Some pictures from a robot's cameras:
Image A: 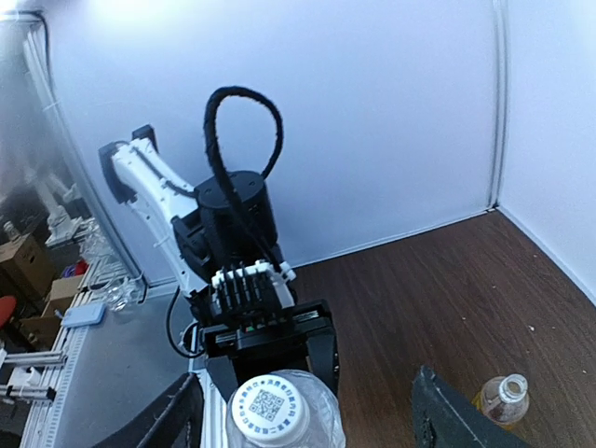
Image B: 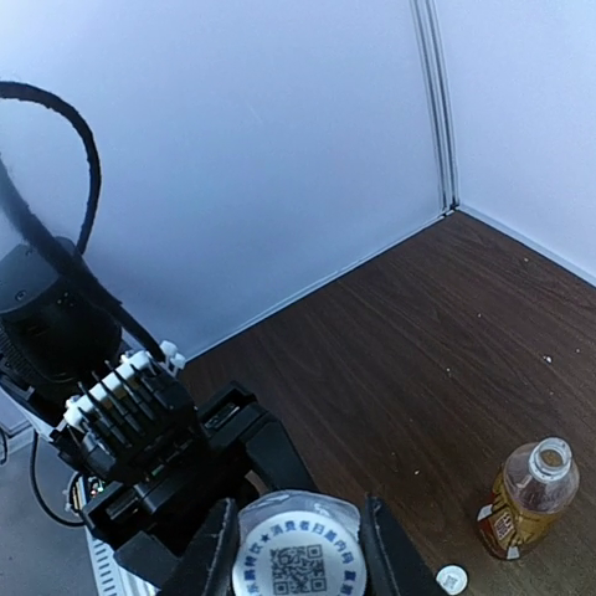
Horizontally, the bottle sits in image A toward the right.
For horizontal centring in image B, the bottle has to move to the left.
